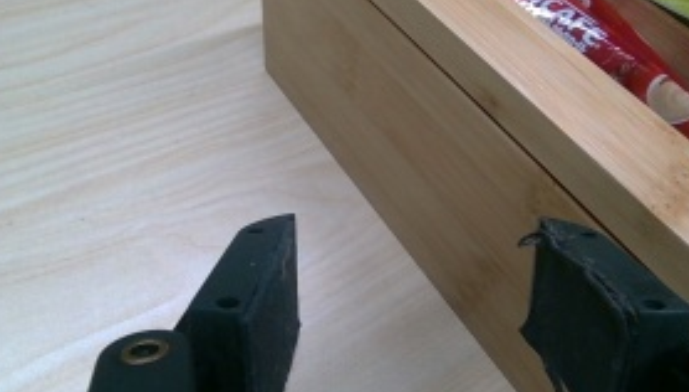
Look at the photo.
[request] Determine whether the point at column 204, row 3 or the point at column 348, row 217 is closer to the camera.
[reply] the point at column 348, row 217
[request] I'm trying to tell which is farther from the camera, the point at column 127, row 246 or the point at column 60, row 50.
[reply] the point at column 60, row 50
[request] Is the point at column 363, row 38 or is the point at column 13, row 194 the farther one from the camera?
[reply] the point at column 13, row 194
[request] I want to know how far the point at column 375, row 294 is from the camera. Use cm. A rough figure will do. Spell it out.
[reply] eighteen centimetres
